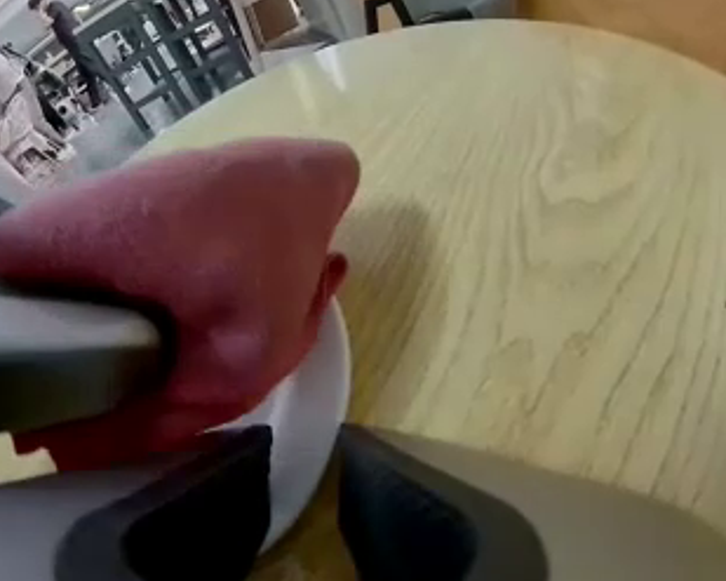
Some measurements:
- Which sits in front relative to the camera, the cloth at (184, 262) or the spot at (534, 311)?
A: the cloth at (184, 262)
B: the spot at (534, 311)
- A
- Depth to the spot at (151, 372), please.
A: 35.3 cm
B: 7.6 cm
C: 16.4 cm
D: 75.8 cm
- B
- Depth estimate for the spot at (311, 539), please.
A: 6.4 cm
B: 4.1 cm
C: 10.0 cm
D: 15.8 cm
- C
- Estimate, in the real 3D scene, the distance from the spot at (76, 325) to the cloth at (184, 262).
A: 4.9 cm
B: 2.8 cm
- B
